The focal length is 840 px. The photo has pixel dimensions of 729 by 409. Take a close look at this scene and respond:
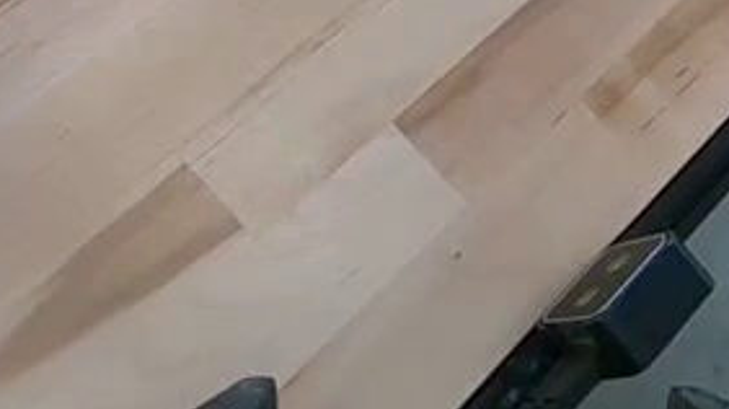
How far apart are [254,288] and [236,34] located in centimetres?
9.7

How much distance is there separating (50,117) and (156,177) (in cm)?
4.2

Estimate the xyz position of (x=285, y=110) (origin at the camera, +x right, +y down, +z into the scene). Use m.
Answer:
(-0.029, -0.035, 0.321)

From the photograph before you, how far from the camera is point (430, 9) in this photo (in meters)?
0.345

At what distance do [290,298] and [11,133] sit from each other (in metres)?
0.112

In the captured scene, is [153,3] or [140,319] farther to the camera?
[153,3]

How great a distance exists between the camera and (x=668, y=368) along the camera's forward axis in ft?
4.212

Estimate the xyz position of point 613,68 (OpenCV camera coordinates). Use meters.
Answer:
(0.106, -0.057, 0.356)

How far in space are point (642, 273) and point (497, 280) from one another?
0.063 meters

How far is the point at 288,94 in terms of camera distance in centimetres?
32.3

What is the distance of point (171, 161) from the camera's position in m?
0.308

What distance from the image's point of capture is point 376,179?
0.321m

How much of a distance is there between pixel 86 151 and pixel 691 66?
252mm

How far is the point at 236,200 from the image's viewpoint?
308 millimetres

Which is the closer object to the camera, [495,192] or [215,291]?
[215,291]

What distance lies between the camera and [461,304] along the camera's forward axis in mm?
315

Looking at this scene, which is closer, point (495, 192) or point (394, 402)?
point (394, 402)

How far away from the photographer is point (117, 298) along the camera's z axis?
29.1 cm

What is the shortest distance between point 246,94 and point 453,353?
0.124m

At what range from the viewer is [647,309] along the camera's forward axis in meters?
0.271

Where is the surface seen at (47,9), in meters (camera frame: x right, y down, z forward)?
(-0.113, -0.069, 0.313)
